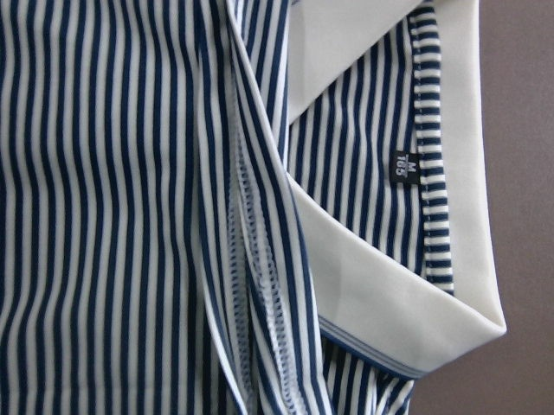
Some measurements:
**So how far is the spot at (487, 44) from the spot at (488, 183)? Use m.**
0.067 m.

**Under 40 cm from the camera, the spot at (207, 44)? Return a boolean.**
True

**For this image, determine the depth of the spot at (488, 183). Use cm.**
18.7 cm.

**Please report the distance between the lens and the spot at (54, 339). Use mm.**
153 mm.

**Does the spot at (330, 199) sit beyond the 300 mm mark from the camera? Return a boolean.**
False

